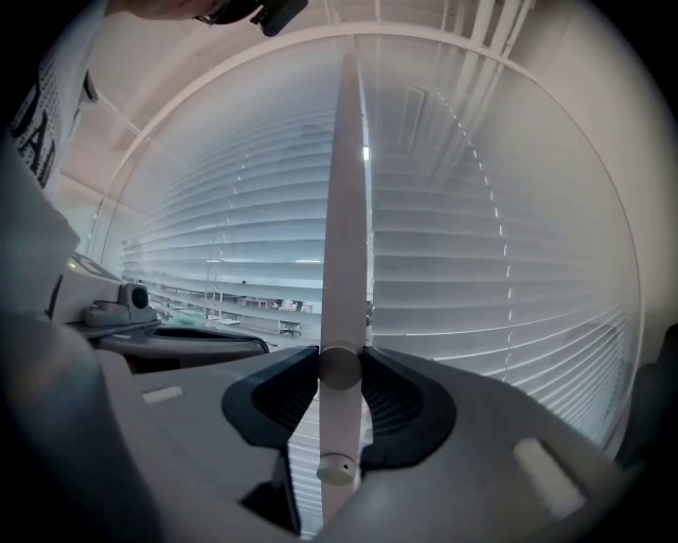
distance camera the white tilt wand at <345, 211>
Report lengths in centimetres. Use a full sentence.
In camera coordinates, the white tilt wand at <345, 211> has a depth of 11.3 centimetres.
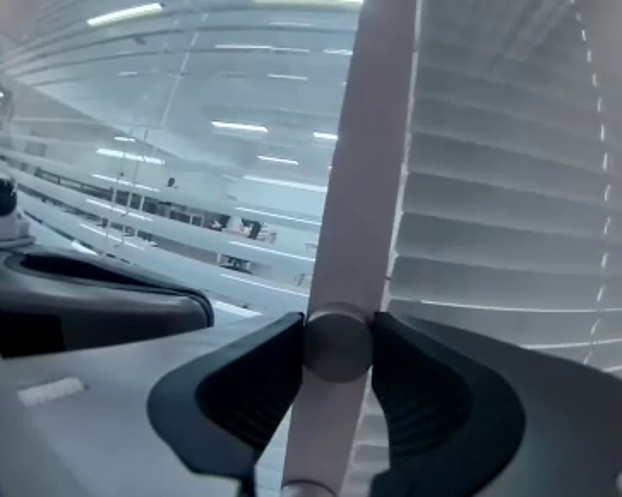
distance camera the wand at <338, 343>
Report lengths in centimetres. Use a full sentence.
In camera coordinates, the wand at <338, 343> has a depth of 10.2 centimetres.
